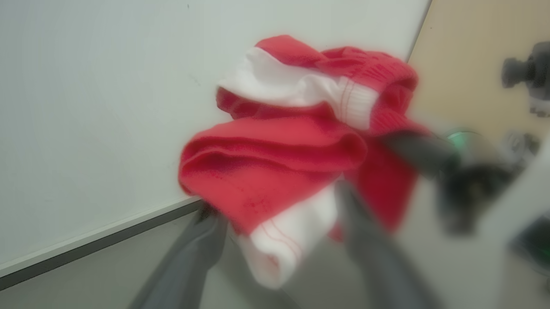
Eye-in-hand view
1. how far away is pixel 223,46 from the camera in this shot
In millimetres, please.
670 millimeters or so.
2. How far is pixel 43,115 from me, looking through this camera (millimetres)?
Pixel 43,115 sits about 463 millimeters away.
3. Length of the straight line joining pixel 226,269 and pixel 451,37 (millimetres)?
That's roughly 1381 millimeters.
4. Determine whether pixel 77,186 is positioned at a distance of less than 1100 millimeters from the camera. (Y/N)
Y
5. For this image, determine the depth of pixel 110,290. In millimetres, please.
Somewhere near 589 millimeters.
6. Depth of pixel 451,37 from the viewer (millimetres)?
About 1166 millimeters from the camera.
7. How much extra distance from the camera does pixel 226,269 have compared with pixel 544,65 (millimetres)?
Depth difference is 572 millimeters.
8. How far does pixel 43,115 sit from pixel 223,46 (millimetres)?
419 millimeters
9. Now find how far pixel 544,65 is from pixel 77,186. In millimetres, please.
It comes to 737 millimeters.
